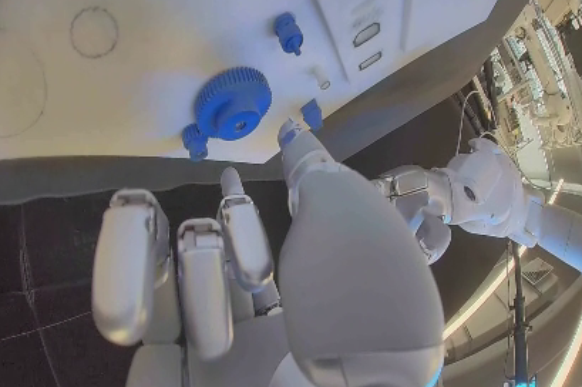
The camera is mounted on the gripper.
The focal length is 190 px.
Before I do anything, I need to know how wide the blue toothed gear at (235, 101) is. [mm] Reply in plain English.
It measures about 57 millimeters.
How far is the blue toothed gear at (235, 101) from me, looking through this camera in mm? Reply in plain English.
Maybe 122 millimeters.
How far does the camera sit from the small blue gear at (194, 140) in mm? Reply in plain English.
The depth is 141 millimeters.
